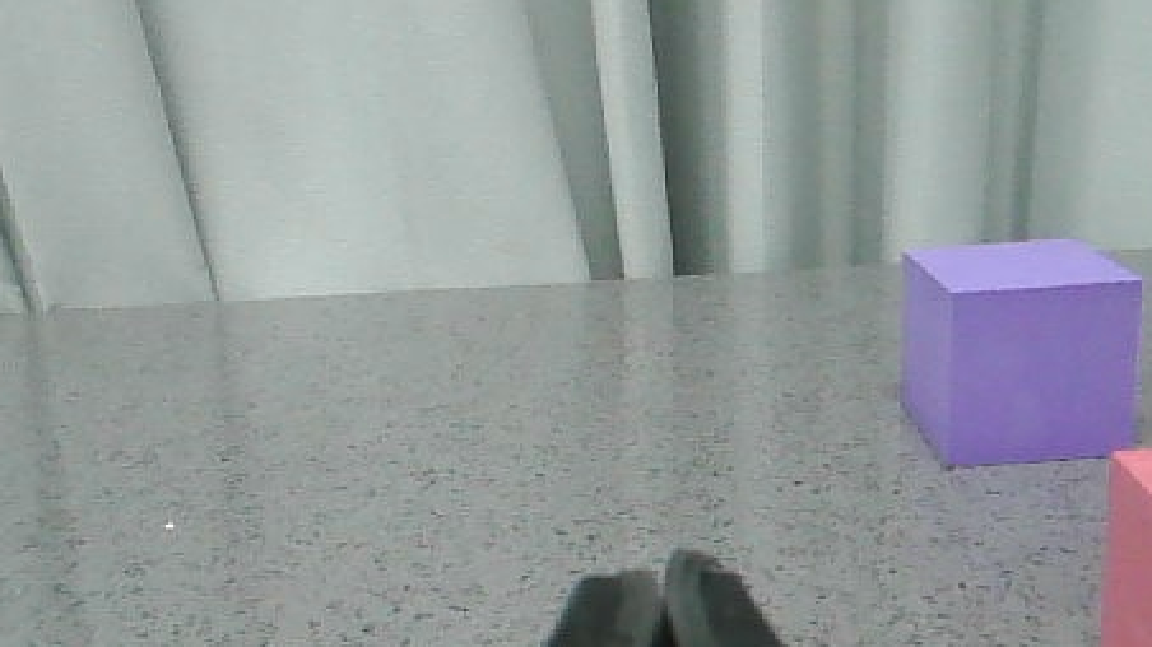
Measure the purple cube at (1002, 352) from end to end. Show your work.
True span: about 7.9 cm
Opposite edges: (903, 352), (1137, 352)
Span in the image = 1137 - 903 = 234 px
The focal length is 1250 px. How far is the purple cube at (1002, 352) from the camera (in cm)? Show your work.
Distance from the camera = focal length * true span / span in the image = 1250 * 7.9 / 234 = 42.2 cm
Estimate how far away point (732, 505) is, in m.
0.389
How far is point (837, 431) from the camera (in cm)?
44.3
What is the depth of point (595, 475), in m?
0.419
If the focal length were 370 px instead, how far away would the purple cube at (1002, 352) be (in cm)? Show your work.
Distance from the camera = focal length * true span / span in the image = 370 * 7.9 / 234 = 12.5 cm
